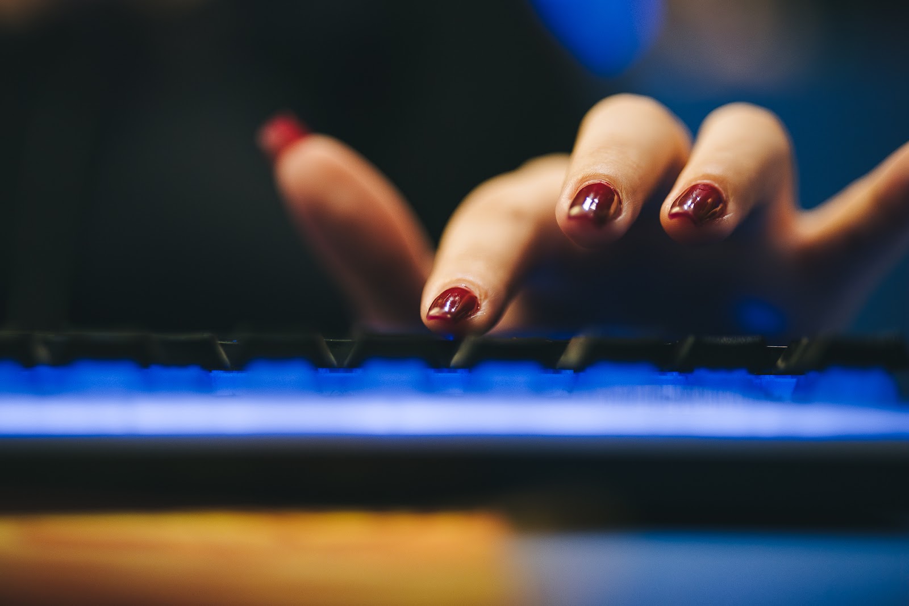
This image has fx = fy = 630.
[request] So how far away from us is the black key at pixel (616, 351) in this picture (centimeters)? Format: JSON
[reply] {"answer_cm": 10.3}
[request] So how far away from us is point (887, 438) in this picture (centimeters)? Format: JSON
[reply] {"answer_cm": 9.6}
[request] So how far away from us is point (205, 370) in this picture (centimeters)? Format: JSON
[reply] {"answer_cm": 10.5}
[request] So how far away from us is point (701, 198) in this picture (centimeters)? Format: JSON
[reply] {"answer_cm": 12.0}
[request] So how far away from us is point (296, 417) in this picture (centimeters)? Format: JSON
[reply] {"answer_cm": 9.8}
